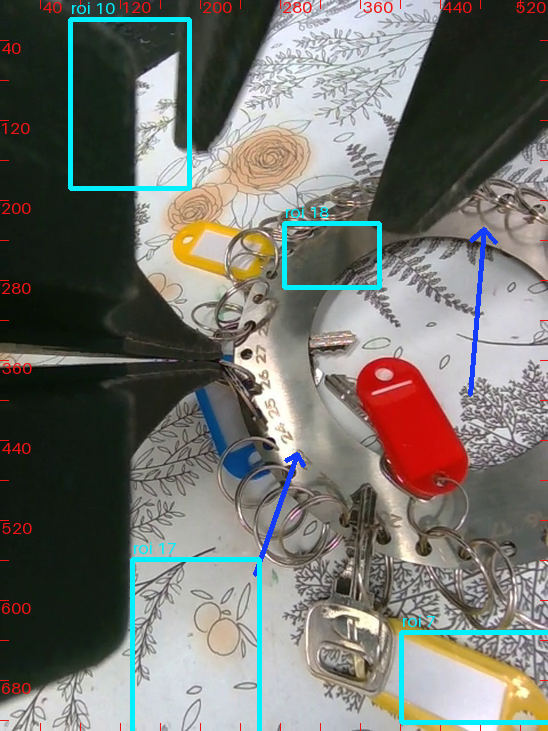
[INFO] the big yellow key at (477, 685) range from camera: 11.6 centimeters
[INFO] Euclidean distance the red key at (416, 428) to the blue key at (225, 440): 6.3 centimeters
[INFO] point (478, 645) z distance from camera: 11.9 centimeters
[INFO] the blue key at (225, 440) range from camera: 15.5 centimeters
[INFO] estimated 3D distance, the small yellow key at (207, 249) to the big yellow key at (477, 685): 17.5 centimeters
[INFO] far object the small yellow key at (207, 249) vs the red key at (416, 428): the small yellow key
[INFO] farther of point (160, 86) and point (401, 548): point (160, 86)
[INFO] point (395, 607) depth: 12.7 centimeters
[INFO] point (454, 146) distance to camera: 7.7 centimeters
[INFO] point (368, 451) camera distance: 14.2 centimeters
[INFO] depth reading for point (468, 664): 11.7 centimeters
